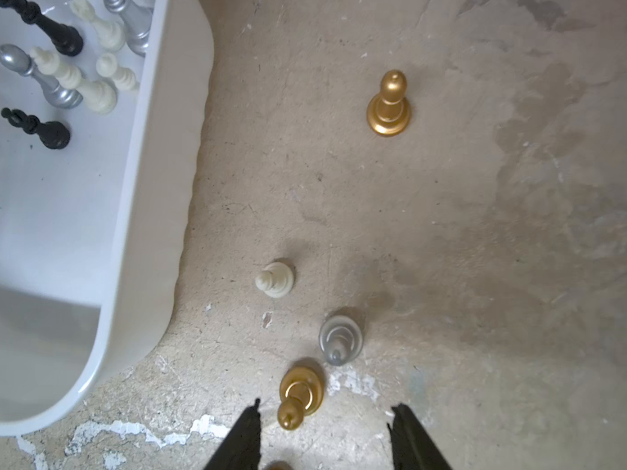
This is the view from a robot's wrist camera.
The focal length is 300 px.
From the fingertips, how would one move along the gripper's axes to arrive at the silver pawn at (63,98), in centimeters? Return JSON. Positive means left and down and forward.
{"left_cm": 17.2, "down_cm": -8.2, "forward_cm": 15.3}
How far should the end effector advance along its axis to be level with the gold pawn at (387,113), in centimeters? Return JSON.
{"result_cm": 12.2}
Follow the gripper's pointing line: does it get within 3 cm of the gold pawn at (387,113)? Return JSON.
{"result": false}
